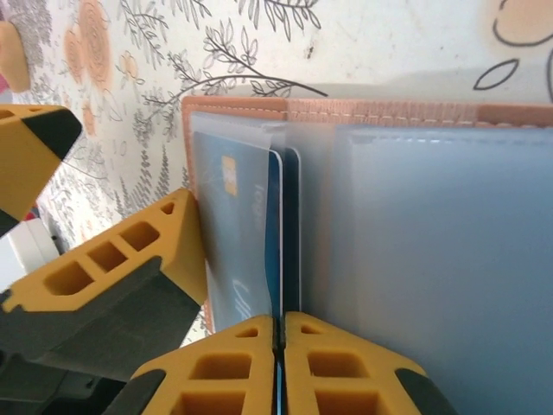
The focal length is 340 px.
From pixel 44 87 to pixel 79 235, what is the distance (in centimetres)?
13.7

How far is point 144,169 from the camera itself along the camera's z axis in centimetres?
17.5

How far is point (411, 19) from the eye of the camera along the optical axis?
64 mm

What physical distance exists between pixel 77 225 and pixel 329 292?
1.045 feet

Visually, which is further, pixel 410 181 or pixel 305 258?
pixel 305 258

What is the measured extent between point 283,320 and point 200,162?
6.5 centimetres

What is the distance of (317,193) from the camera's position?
0.276ft

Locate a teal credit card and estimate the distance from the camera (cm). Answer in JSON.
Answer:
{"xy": [259, 198], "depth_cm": 9.4}

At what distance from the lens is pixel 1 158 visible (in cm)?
15.8

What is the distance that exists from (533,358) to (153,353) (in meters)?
0.104

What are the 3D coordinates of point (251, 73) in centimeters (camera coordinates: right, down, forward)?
(-0.8, -3.9, 9.9)

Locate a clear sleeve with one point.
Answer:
(233, 130)

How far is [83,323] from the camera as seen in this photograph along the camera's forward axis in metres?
0.084

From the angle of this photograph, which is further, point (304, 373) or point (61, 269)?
point (61, 269)

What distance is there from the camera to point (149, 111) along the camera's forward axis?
0.504ft

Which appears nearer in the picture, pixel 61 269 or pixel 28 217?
pixel 61 269

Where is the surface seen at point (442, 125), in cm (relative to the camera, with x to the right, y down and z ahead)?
(3.0, -1.5, 6.1)

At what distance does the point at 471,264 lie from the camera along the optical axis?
6.1 centimetres

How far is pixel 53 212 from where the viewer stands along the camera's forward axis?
0.414 m
